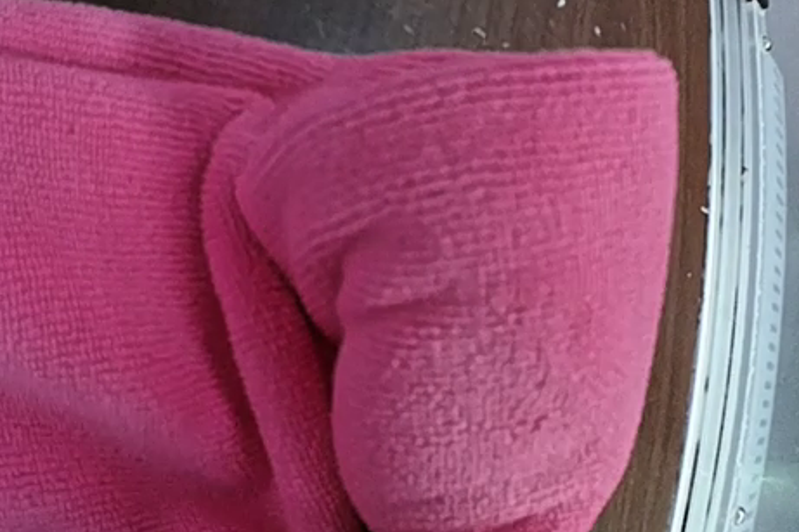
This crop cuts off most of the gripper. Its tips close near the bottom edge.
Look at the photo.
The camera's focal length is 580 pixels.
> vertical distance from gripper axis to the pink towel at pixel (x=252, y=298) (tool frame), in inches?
up by 1.9
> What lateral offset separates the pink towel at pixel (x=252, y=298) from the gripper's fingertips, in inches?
left by 1.2
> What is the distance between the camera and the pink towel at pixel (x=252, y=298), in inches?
2.8
